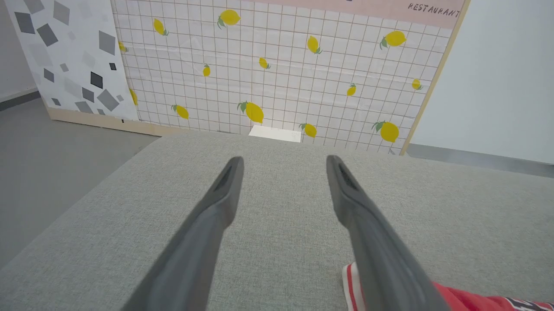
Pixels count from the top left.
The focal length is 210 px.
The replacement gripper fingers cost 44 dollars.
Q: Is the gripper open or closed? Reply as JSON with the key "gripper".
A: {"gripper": "open"}
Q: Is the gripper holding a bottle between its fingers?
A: No, it's holding nothing.
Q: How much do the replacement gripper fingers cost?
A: The replacement gripper fingers cost 44 dollars.
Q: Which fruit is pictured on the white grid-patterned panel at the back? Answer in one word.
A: Lemon
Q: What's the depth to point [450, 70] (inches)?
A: 36.0 inches, roughly.
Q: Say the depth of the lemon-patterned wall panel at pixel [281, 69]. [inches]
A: It's 32.8 inches away.
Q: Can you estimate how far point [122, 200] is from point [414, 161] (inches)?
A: About 19.5 inches, straight-line.
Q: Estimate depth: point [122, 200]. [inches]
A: Maybe 10.8 inches.
